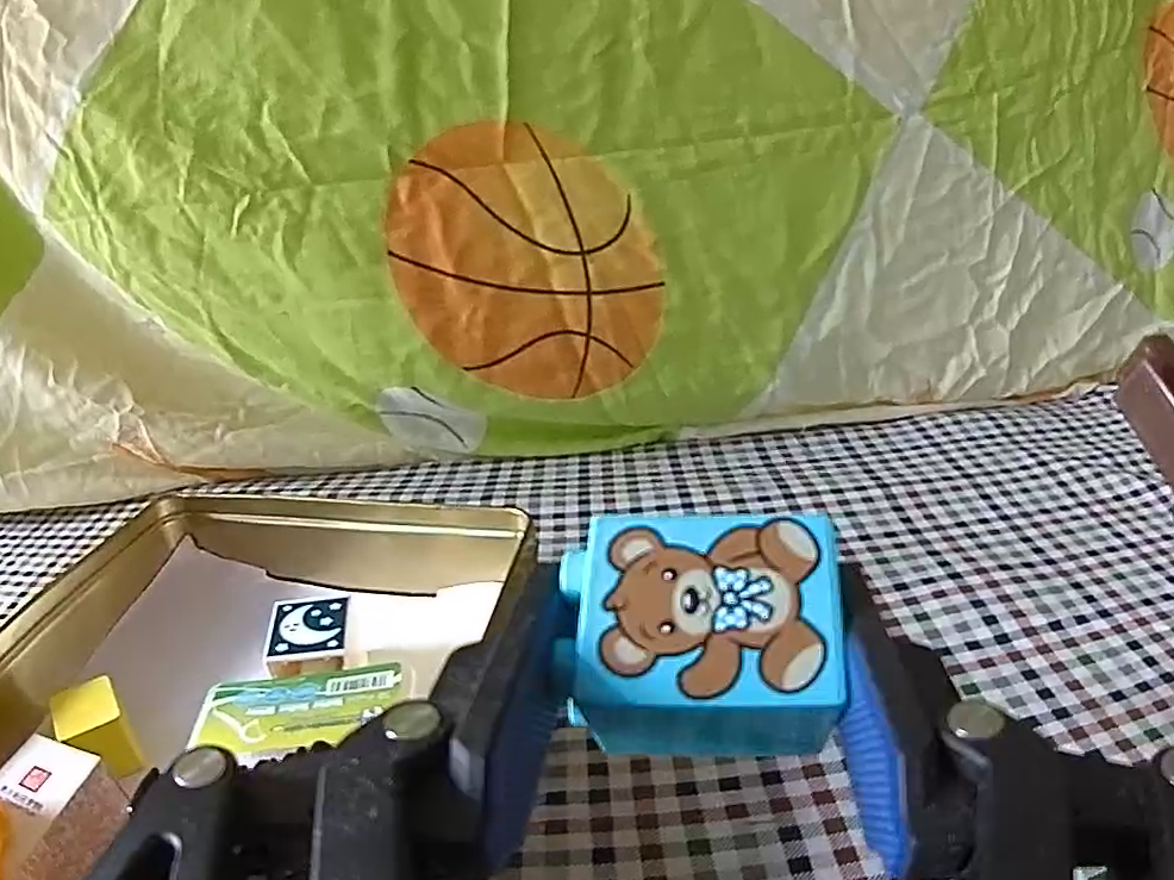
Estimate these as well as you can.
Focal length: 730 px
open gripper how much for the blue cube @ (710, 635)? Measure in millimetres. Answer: 38
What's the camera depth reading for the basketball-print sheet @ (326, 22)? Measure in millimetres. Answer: 312
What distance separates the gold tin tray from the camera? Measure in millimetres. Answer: 289
